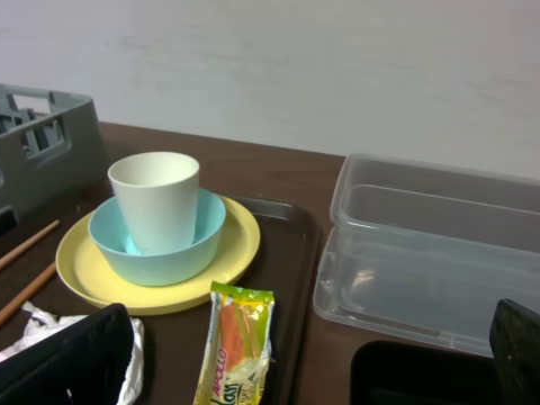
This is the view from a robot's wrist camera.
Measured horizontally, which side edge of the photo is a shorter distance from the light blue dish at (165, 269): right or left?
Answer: left
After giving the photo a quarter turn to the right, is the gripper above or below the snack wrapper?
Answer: below
